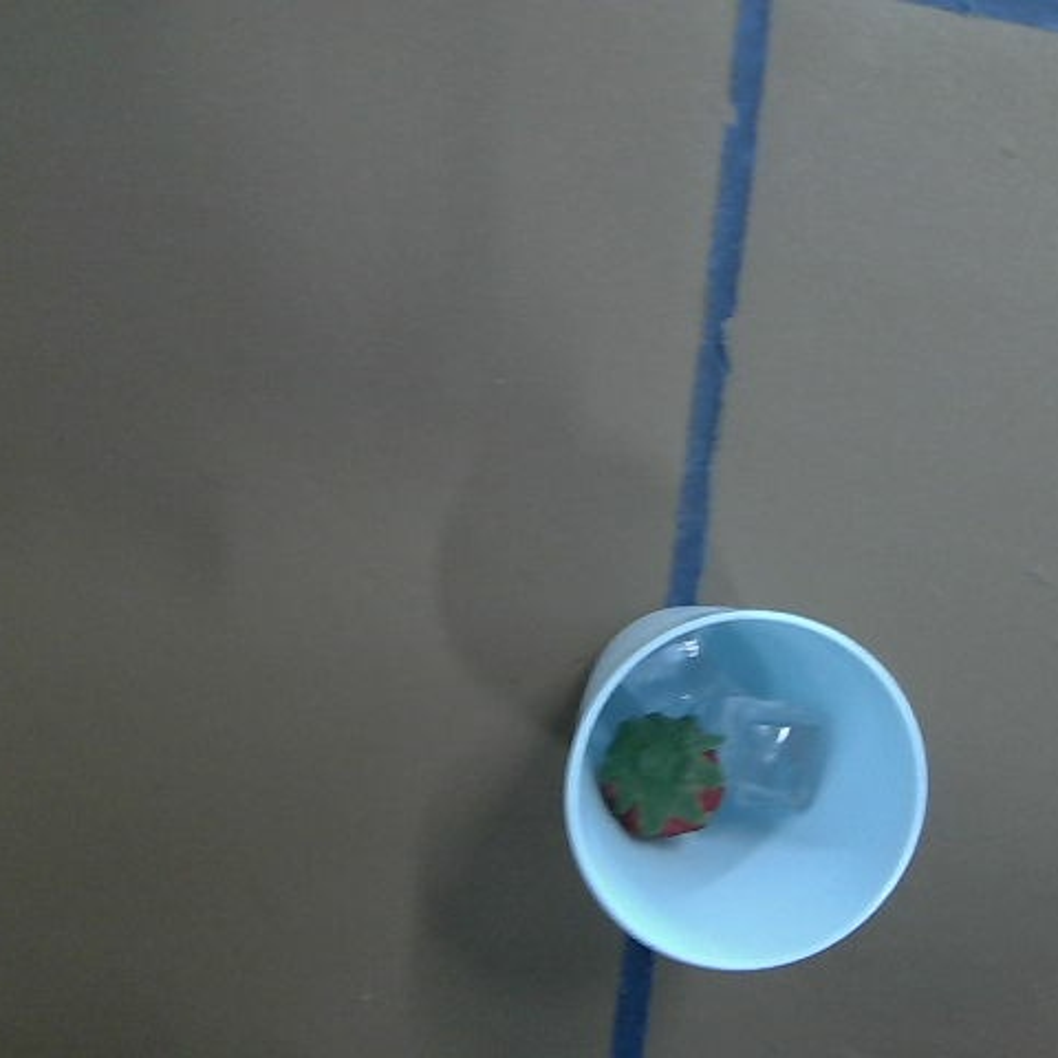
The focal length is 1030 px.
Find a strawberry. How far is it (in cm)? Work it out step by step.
Location: (662, 776)
Edges: (598, 774), (721, 774)
Span in pixels = 721 - 598 = 123 px
True span: about 3.4 cm
Distance = focal length * true span / span in pixels = 1030 * 3.4 / 123 = 28.5 cm
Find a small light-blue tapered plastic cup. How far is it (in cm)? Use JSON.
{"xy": [761, 891], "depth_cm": 24.7}
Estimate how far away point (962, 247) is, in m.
0.299
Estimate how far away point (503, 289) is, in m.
0.283
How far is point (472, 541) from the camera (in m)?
0.287
